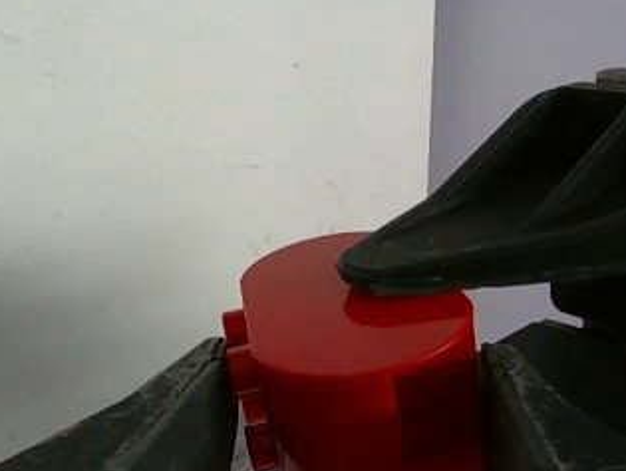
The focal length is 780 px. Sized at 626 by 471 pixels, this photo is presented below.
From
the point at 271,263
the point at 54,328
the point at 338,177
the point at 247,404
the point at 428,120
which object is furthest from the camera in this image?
the point at 428,120

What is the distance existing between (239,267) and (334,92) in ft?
0.588

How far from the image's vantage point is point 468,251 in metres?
0.137

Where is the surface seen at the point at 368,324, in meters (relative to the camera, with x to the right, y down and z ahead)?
(0.009, 0.015, 0.130)

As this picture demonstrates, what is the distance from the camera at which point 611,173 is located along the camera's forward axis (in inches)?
6.30

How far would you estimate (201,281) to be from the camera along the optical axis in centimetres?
47.8

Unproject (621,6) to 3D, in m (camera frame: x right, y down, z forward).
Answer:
(0.315, -0.234, 0.779)

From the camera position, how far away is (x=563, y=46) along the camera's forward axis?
0.806 m

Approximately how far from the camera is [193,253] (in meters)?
0.468

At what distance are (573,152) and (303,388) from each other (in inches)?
3.68

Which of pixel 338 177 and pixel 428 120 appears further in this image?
pixel 428 120

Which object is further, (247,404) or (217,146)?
(217,146)

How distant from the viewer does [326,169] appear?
0.615m

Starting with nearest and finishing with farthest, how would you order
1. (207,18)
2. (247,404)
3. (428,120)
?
(247,404), (207,18), (428,120)

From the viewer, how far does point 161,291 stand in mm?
445

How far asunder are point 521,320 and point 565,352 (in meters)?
0.704

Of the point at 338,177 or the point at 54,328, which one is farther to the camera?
the point at 338,177

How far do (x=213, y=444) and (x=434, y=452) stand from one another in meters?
0.035

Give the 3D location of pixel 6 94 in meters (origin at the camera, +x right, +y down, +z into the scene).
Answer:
(-0.128, -0.059, 0.344)

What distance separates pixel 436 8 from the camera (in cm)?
86.2

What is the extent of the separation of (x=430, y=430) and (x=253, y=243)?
1.341 feet

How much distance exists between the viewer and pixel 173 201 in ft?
1.473

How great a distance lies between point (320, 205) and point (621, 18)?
40.3cm
